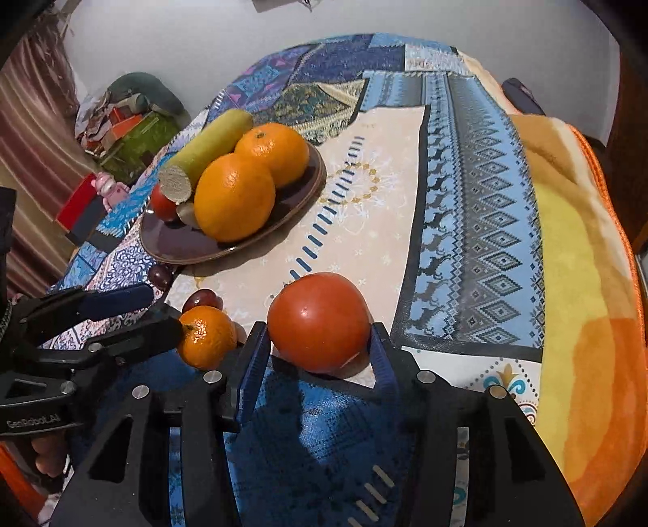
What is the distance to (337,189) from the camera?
0.650ft

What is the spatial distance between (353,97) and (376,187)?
214 millimetres

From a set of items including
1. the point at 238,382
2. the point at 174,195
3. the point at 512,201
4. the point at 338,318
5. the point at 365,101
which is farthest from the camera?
the point at 365,101

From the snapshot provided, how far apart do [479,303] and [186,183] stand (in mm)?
206

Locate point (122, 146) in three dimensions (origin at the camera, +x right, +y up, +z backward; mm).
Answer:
(-1135, 715, -1009)

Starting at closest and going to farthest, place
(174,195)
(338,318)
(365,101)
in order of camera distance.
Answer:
(338,318) < (174,195) < (365,101)

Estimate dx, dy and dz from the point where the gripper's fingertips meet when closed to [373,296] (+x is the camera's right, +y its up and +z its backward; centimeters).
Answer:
(3.1, 2.1, -0.9)

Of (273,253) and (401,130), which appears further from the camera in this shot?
(401,130)

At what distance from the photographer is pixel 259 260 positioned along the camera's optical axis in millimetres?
176

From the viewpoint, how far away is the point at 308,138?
263mm

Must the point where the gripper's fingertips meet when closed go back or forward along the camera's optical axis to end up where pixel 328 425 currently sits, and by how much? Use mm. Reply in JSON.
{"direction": "back", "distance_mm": 26}

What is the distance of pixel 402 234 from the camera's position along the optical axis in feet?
0.499

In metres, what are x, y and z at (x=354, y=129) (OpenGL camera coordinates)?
(0.041, 0.150, -0.238)

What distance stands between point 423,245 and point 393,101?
235mm

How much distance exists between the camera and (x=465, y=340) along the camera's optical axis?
107 millimetres

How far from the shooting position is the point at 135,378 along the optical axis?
0.419 feet

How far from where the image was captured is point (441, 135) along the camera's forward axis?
17.1cm

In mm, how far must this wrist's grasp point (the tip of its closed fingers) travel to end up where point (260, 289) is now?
54

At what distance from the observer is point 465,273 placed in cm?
12.2

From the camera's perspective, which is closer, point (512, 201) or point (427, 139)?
point (512, 201)

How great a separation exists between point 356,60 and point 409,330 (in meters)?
0.484

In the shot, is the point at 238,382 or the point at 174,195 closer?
the point at 238,382

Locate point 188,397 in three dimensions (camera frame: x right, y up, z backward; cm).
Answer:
(-4.0, -4.0, -6.4)

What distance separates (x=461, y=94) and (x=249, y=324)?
341 mm

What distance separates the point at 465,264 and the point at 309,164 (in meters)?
0.157

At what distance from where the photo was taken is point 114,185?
73.5 centimetres

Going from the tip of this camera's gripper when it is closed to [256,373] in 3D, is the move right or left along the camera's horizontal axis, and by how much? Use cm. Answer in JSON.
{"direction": "left", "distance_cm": 2.4}
